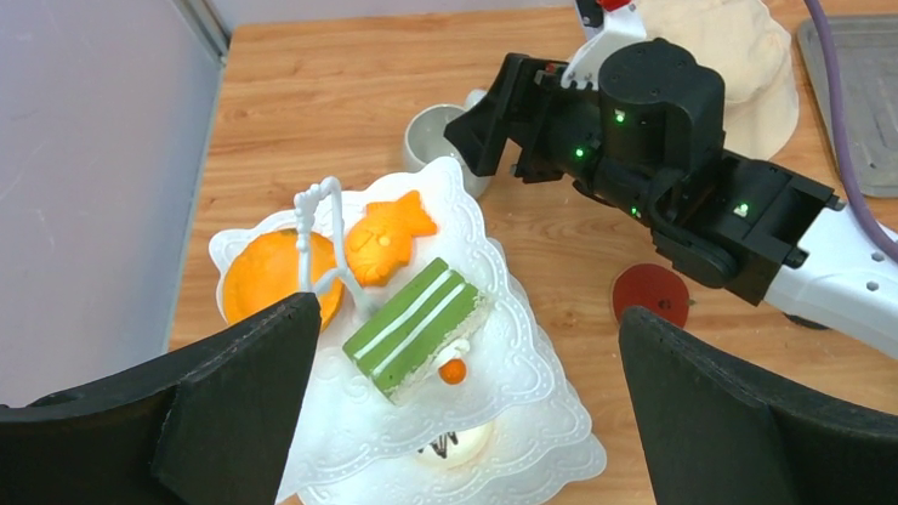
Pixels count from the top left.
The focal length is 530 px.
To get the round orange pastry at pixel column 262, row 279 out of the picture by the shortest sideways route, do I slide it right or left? left
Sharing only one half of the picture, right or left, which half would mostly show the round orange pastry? left
